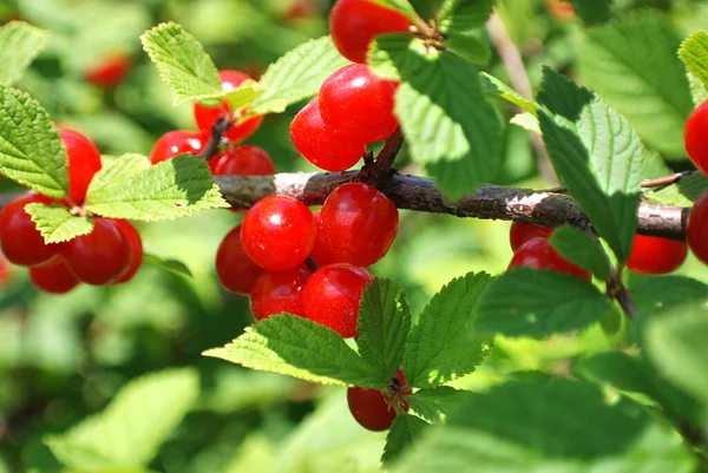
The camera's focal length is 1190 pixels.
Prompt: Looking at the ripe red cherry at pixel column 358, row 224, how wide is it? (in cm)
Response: In reality, the ripe red cherry at pixel column 358, row 224 is 1.1 centimeters wide.

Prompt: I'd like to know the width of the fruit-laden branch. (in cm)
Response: The true width of the fruit-laden branch is 0.5 centimeters.

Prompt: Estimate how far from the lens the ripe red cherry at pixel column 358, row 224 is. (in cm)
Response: The camera sees the ripe red cherry at pixel column 358, row 224 at a depth of 16.8 centimeters.

